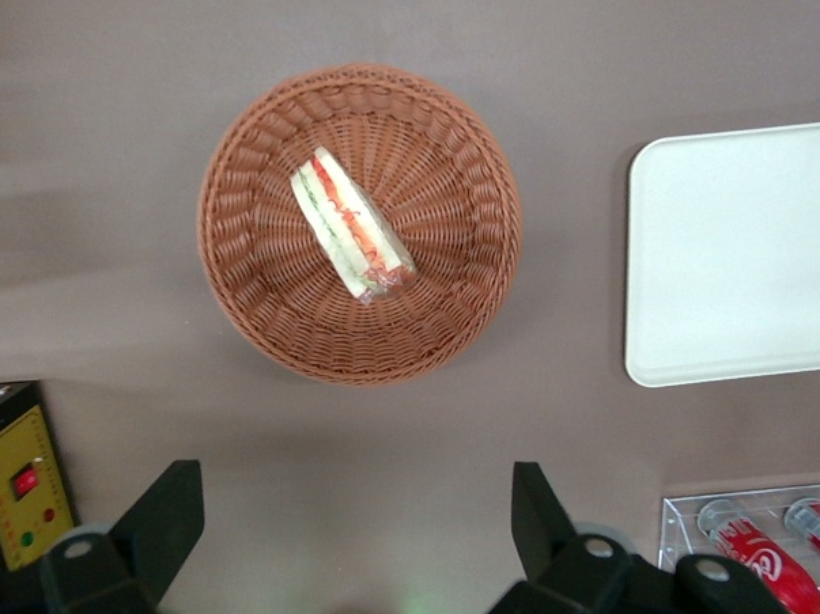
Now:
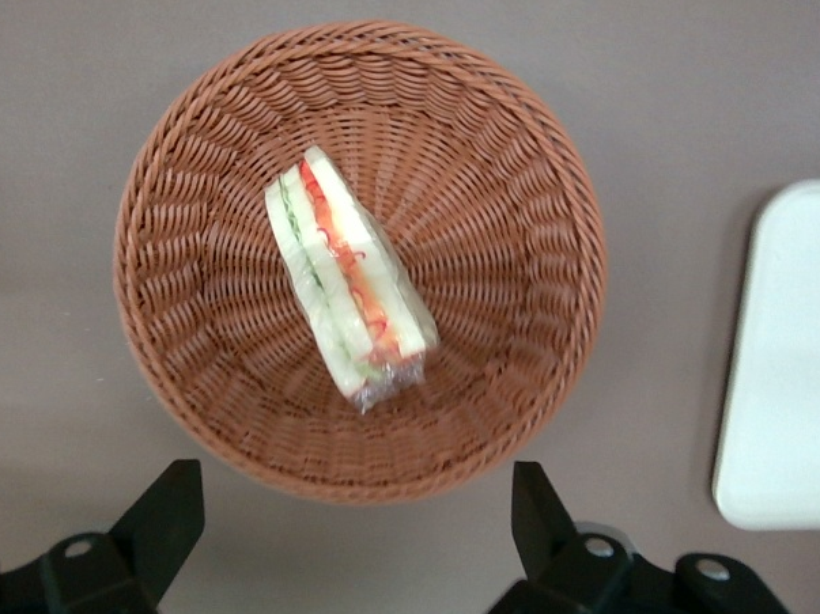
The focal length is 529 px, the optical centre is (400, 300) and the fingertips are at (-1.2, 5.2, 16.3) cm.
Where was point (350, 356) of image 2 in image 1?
[356, 273]
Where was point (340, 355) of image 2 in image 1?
[350, 273]
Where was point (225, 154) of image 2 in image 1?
[261, 157]
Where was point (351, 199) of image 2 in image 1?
[348, 179]
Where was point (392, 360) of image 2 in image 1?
[382, 273]
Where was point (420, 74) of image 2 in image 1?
[385, 93]
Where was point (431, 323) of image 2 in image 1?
[408, 256]
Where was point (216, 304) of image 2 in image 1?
[263, 260]
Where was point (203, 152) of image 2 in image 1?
[248, 158]
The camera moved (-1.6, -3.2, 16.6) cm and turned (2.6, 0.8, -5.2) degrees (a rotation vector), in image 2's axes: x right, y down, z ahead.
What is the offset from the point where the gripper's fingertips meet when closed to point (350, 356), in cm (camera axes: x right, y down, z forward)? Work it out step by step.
Same point in image 1: (356, 273)
Lens distortion: small
Corrected for the turn = (356, 273) rotated by (-2.6, -0.8, 5.2) degrees = (350, 293)
Shift in y = 293 - 356 = -63 px
Pixels from centre = 293 - 300 = -7 px
Depth = (focal length * move down - pixels from centre * move ahead) / shift = (529 * (-3.2) - (-7) * 16.6) / (-63) = (-1692.8 - (-116.2)) / (-63) = -1576.6 / (-63) = 25.0 cm
Right of the camera = (x - centre x) * depth / focal length = (350 - 400) * 25.0 / 529 = -2.4 cm
Down from the camera = (y - centre y) * depth / focal length = (356 - 300) * 25.0 / 529 = 2.6 cm
Offset = (right, down, depth) - fingertips = (-2.4, 2.6, 25.0) - (-1.2, 5.2, 16.3) = (-1.2, -2.6, 8.7) cm
If I closed now, would that point be between the fingertips? no
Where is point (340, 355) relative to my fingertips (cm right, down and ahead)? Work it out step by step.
Same point in image 1: (350, 273)
Lens distortion: small
Corrected for the turn = (350, 273) rotated by (-2.6, -0.8, 5.2) degrees = (344, 292)
Shift in y = 292 - 355 = -63 px
Pixels from centre = 292 - 300 = -8 px
Depth = (focal length * move down - pixels from centre * move ahead) / shift = (529 * (-3.2) - (-8) * 16.6) / (-63) = (-1692.8 - (-132.8)) / (-63) = -1560 / (-63) = 24.8 cm
Right of the camera = (x - centre x) * depth / focal length = (340 - 400) * 24.8 / 529 = -2.8 cm
Down from the camera = (y - centre y) * depth / focal length = (355 - 300) * 24.8 / 529 = 2.6 cm
Offset = (right, down, depth) - fingertips = (-2.8, 2.6, 24.8) - (-1.2, 5.2, 16.3) = (-1.6, -2.6, 8.5) cm
If I closed now, would that point be between the fingertips? no
